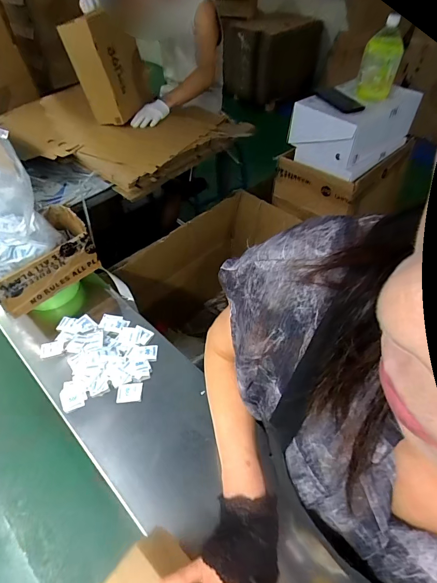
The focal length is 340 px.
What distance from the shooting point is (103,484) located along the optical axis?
547 millimetres

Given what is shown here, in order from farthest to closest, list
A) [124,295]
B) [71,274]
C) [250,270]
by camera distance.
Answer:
1. [124,295]
2. [71,274]
3. [250,270]

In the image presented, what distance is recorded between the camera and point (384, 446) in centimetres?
18.6

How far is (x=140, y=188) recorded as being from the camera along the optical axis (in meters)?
1.072

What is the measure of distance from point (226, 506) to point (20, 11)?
2296 mm

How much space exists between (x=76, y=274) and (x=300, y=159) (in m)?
0.774

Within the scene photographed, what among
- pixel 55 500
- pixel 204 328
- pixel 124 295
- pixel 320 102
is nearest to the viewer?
pixel 55 500

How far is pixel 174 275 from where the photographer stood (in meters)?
1.399

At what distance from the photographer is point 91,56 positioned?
1.045 meters

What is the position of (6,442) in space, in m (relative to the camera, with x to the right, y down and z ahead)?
(-0.386, 0.276, 0.616)

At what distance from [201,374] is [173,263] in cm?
73.2

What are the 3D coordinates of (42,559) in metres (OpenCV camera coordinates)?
(-0.260, 0.396, 0.499)

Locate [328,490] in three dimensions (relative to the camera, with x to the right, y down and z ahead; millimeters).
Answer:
(86, 156, 265)

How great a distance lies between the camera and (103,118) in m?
1.255

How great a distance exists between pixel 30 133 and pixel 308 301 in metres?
1.370

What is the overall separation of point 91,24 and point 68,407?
4.302 feet

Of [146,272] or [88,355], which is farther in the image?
[146,272]

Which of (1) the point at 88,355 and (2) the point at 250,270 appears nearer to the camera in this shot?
(2) the point at 250,270

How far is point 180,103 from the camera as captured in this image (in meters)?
1.408

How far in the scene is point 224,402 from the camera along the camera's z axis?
413mm

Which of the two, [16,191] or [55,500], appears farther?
[16,191]

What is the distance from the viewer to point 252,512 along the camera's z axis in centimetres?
36.3

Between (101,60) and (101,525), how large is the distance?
1229 mm
